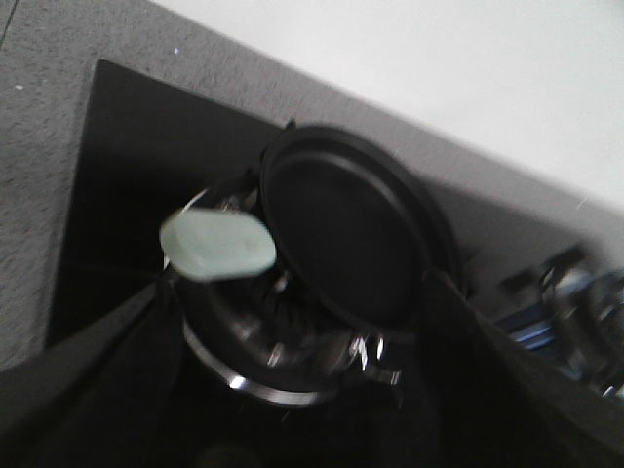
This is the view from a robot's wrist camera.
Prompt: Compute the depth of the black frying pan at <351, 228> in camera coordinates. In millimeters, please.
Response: 337 millimeters

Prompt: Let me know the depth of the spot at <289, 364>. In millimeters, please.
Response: 310 millimeters

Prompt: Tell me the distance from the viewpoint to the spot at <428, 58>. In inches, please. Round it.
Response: 21 inches

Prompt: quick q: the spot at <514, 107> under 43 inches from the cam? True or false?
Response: true

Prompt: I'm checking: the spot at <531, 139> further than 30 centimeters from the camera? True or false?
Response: true

